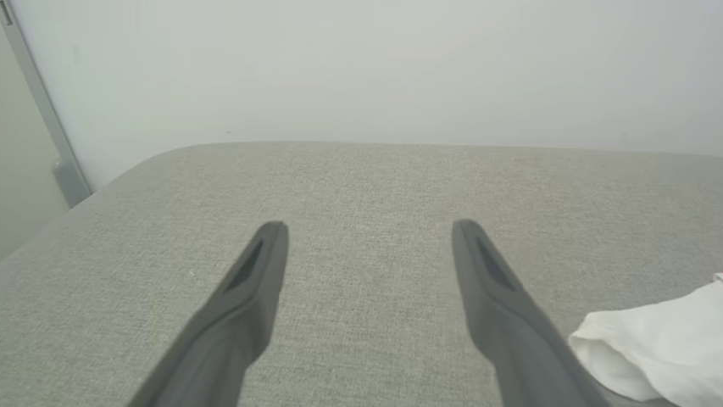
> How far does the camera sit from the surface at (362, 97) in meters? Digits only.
0.654
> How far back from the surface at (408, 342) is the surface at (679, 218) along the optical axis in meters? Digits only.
0.075
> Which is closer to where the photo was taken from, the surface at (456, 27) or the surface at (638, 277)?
surface at (638, 277)
